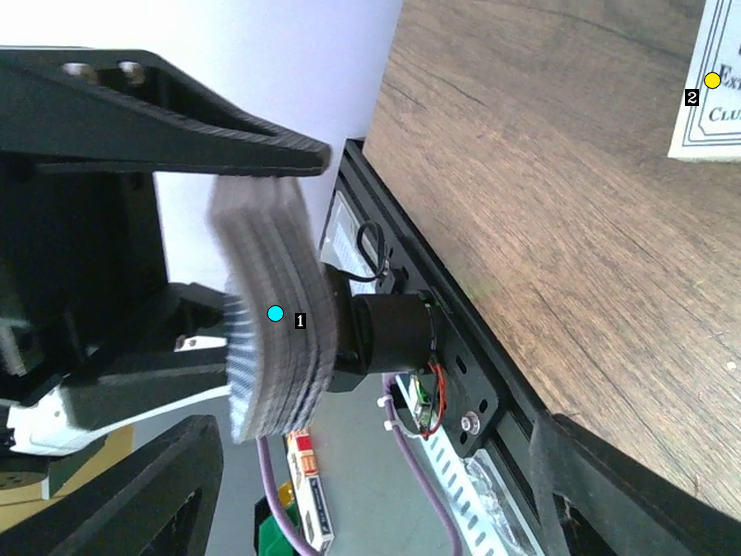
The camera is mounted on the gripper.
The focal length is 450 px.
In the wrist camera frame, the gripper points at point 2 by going up.
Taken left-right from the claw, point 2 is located 5.0 inches right.
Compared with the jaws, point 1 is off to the left.
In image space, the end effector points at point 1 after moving up.
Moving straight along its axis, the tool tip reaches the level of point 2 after 4.5 inches.
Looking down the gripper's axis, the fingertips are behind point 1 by 0.5 inches.
